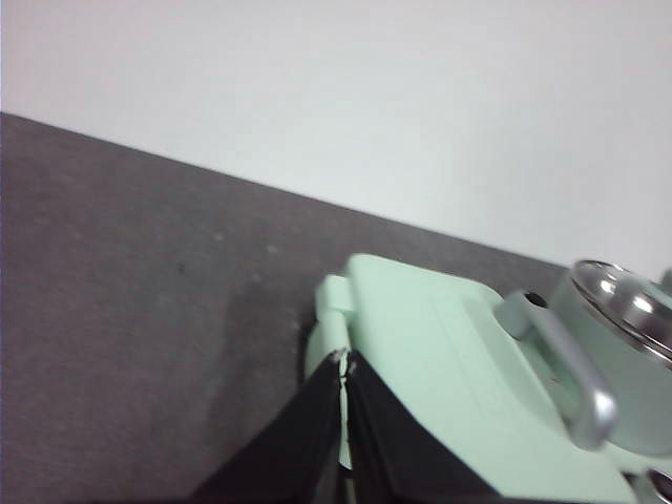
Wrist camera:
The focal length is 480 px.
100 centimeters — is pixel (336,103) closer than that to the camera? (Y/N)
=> Y
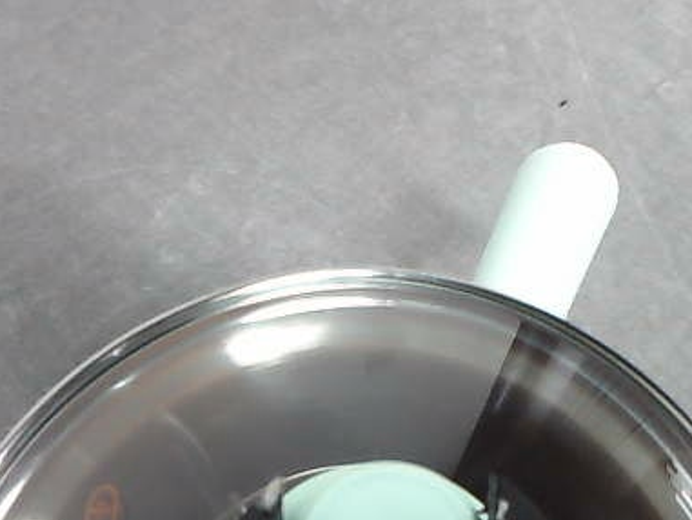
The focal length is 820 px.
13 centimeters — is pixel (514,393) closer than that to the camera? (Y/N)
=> N
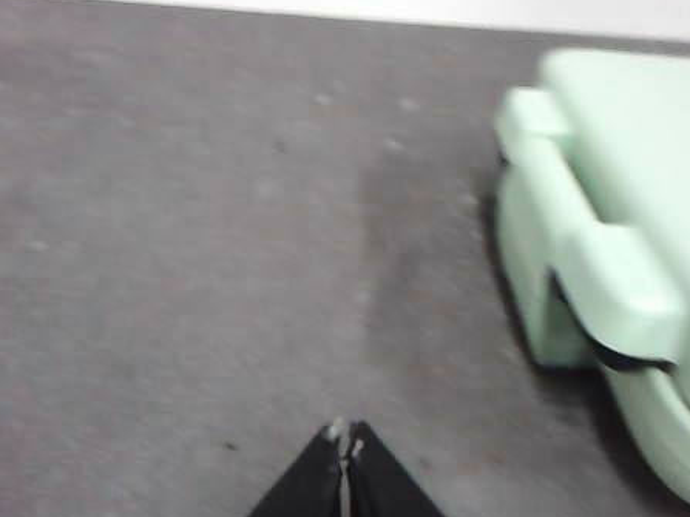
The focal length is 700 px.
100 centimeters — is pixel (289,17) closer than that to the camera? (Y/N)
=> Y
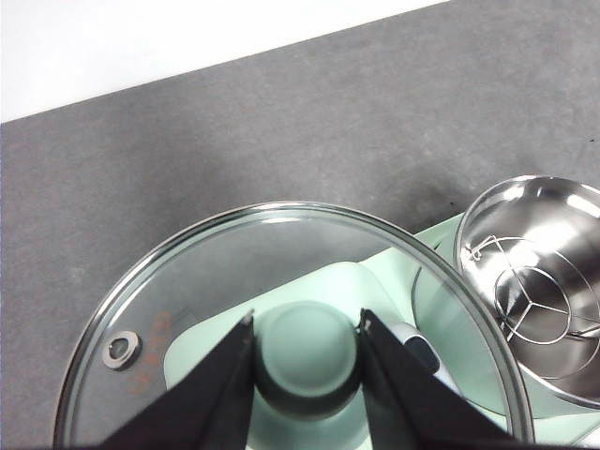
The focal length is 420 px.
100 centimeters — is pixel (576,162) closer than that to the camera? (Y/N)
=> Y
